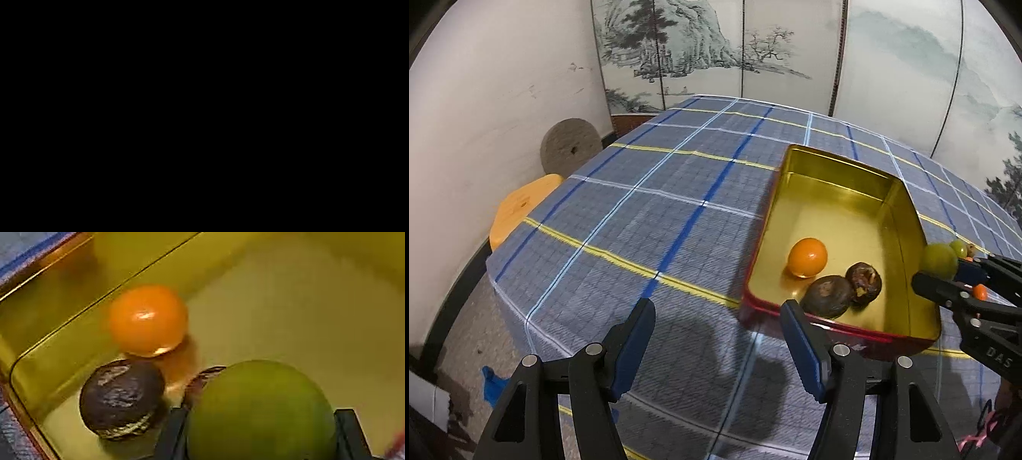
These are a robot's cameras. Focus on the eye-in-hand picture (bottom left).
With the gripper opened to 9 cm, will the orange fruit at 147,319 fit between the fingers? yep
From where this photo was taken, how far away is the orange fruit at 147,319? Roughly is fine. About 21 cm from the camera.
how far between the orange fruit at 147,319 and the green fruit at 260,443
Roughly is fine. ~13 cm
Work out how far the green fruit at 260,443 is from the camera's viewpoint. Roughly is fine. Somewhere near 9 cm.
